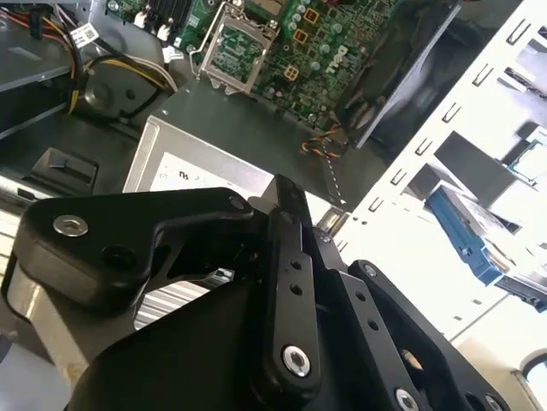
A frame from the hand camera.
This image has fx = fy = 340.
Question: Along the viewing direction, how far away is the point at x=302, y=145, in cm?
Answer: approx. 30.0 cm

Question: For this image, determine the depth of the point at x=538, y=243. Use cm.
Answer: approx. 44.4 cm

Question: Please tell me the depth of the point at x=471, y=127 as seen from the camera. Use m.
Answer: approx. 0.352 m

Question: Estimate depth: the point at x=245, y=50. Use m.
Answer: approx. 0.312 m

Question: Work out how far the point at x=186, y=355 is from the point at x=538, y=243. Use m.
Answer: approx. 0.532 m

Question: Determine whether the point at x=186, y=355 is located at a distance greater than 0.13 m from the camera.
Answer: nope

